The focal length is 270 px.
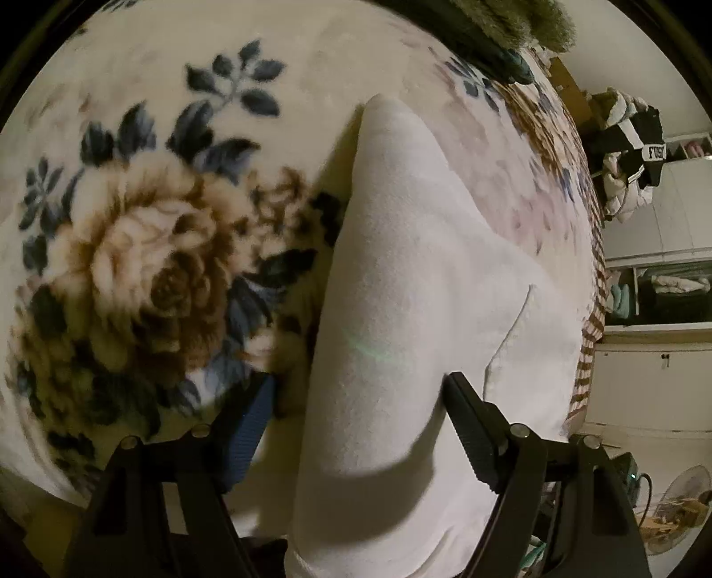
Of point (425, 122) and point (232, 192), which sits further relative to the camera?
point (425, 122)

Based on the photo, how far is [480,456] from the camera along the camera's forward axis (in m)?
0.076

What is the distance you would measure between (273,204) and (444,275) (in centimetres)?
8.6

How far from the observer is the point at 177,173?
0.096 meters

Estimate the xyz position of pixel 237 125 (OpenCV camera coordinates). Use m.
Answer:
(-0.057, -0.085, 0.102)

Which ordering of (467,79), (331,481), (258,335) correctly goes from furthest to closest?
(467,79) → (258,335) → (331,481)

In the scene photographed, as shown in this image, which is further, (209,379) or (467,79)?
(467,79)

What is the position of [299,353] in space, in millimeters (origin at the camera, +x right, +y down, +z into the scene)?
(-28, 25, 130)

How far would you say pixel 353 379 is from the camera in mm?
99

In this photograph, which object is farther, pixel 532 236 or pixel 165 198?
pixel 532 236

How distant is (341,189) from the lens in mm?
132

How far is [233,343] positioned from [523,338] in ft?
0.637

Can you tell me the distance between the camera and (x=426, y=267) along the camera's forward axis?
10.8 centimetres

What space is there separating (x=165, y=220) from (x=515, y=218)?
23.7cm

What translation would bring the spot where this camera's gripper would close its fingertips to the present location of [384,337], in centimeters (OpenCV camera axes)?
(1.1, -2.2, -3.0)

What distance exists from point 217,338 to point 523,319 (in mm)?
199

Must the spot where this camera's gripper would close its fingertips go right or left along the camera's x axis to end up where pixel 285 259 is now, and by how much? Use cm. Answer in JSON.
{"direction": "left", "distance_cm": 3.4}

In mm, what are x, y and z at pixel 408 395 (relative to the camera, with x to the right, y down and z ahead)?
(20, 37, 102)

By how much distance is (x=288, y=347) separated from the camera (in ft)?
0.419

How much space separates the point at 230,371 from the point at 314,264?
0.067 m

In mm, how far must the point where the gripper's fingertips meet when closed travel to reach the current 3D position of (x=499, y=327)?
102

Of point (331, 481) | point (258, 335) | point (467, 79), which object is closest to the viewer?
point (331, 481)

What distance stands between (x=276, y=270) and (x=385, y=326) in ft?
0.196

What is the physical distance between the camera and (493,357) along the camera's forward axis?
16.5cm

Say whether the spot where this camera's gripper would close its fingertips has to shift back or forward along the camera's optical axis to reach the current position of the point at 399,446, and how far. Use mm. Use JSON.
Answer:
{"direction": "back", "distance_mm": 31}

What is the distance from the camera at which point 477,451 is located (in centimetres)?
8.0

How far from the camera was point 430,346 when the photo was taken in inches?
4.31
